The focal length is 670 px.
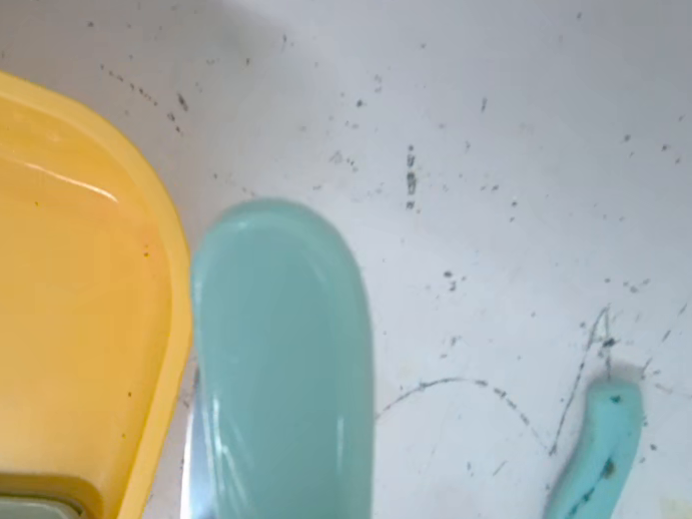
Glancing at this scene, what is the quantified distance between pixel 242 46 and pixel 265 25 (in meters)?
0.01

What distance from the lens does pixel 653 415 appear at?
24.5cm

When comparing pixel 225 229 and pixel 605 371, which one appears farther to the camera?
pixel 605 371

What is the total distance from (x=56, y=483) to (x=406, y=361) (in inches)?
4.99

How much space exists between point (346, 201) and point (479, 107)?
0.174ft

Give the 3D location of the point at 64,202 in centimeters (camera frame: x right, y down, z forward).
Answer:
(-9.6, -1.8, 21.8)

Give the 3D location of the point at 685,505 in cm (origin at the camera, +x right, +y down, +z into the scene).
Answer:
(11.5, 8.0, 24.7)

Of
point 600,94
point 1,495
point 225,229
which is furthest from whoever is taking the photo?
point 600,94

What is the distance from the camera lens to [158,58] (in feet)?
0.73

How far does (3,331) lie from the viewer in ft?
0.70

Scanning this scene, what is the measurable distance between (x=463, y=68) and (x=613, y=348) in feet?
0.34

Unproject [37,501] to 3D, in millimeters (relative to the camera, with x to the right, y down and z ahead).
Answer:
(-104, 76, 211)

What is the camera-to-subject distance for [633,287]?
0.24 m

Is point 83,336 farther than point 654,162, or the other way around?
point 654,162

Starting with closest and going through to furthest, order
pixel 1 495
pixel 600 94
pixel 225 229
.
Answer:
pixel 225 229, pixel 1 495, pixel 600 94

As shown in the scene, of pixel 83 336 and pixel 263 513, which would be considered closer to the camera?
pixel 263 513

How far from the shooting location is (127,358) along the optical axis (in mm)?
221

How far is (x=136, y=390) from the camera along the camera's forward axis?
0.22 m

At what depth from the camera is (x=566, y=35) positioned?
0.24 meters

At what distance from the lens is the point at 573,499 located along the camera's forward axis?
232mm

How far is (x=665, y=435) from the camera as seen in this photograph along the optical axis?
0.24 m

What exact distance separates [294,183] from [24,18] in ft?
0.34

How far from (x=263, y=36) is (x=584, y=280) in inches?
5.23
